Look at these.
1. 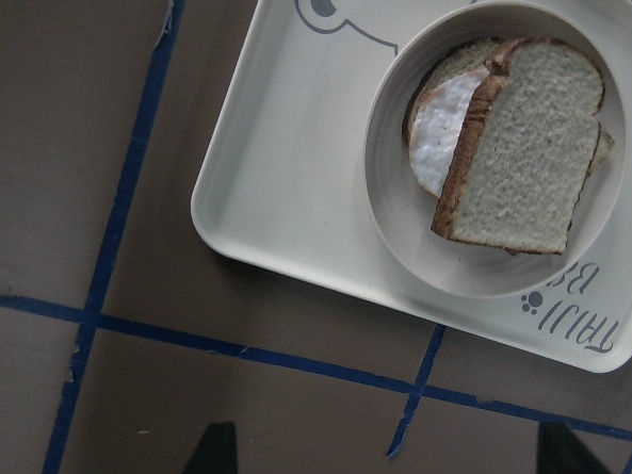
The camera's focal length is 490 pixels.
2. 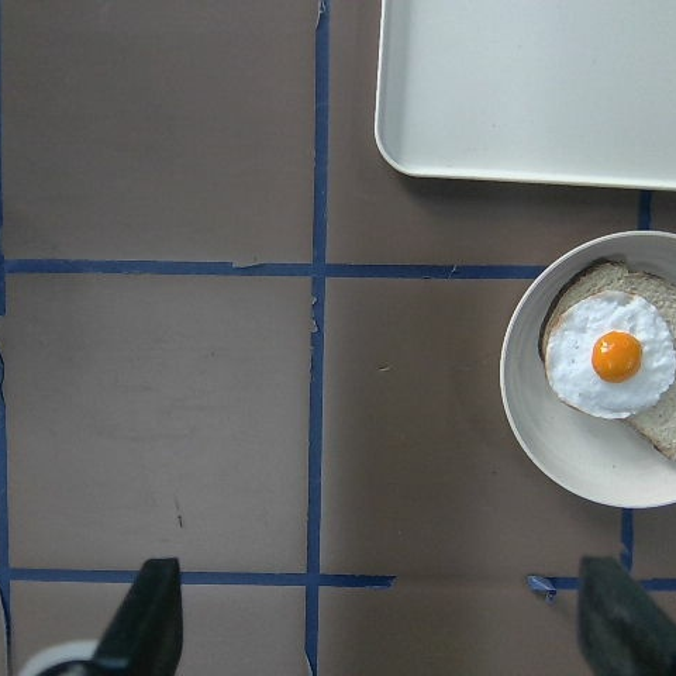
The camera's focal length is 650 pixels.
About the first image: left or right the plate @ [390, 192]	Right
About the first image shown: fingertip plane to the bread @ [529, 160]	17.0 cm
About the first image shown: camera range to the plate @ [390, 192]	37.0 cm
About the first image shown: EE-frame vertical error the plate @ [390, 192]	8.2 cm up
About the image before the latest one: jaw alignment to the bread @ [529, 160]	10.5 cm to the right; 10.1 cm up
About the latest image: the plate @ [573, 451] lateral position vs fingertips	17.2 cm to the right
